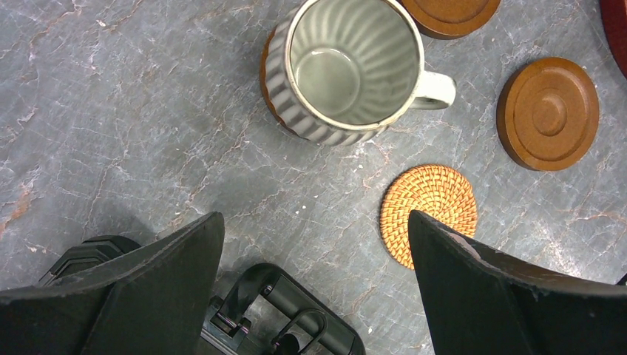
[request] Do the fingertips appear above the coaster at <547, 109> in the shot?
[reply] no
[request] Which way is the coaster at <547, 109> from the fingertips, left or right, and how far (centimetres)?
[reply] right 23
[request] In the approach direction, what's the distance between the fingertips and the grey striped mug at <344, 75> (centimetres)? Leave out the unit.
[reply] 15
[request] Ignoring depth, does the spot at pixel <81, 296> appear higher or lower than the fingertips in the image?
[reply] lower
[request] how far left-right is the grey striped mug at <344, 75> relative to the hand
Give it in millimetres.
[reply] right 25
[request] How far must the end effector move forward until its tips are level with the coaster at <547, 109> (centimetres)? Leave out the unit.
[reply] 17
